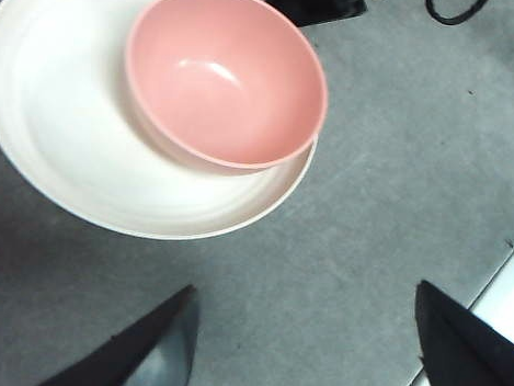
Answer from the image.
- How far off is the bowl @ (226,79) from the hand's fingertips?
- 26.1 centimetres.
